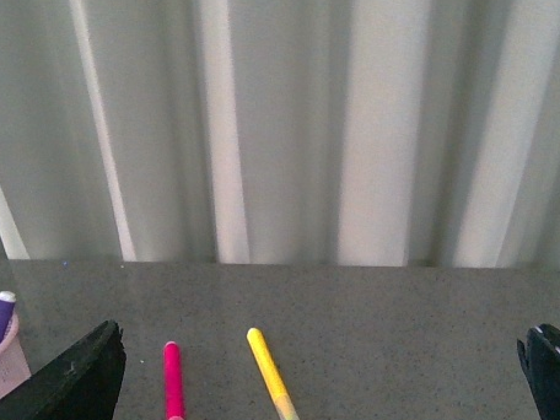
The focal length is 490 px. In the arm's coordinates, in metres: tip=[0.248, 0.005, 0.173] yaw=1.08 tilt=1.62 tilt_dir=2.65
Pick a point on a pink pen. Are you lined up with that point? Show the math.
Pink pen: pixel (173, 387)
Where the gripper would land if lowered straight down: below the image
Error right in the image ≈ -0.113 m
Error up in the image ≈ 0.257 m
Image right, in the arm's axes = (cos(yaw), sin(yaw)) = (cos(1.08), sin(1.08)) = (0.471, 0.882)
Image up, in the arm's axes = (-sin(yaw), cos(yaw)) = (-0.882, 0.471)
Move = error right · image right + error up · image up = -0.113 · (0.471, 0.882) + 0.257 · (-0.882, 0.471) = (-0.280, 0.021) m
New position = tip + move = (0.248, 0.005) + (-0.280, 0.021) = (-0.032, 0.026) m
Length of the move = √((-0.280)² + 0.021²) = 0.281 m
Lined up (within 0.02 m)? 0.281 ≥ 0.02, so no
